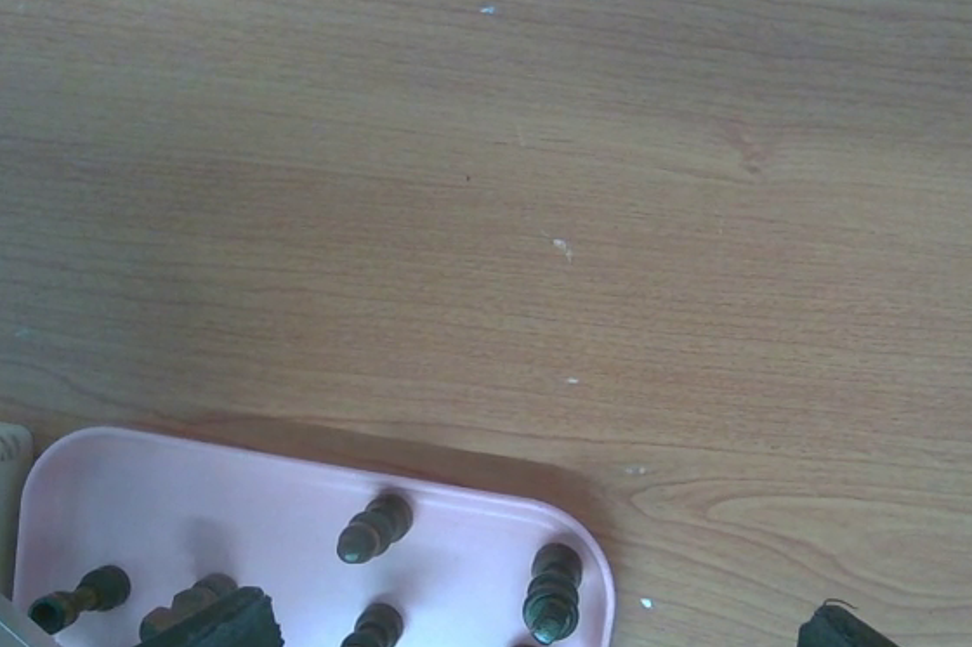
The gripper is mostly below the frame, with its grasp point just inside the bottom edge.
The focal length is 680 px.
Q1. how far is the hand from the pink tray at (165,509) at the finger tips
(Unit: m) Digits only.
A1. 0.21

